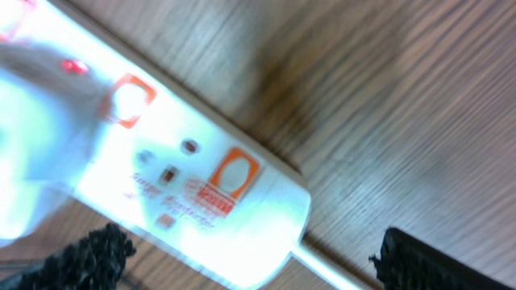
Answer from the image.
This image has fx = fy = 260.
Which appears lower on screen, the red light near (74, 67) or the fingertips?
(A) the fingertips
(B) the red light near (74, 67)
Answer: A
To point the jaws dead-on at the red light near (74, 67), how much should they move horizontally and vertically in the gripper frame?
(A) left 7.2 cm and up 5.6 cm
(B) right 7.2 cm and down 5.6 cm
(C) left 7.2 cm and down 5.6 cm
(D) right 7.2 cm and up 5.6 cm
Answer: A
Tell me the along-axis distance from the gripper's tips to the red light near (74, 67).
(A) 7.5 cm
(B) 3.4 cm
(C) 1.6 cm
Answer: B
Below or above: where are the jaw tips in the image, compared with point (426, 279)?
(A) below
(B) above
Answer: B
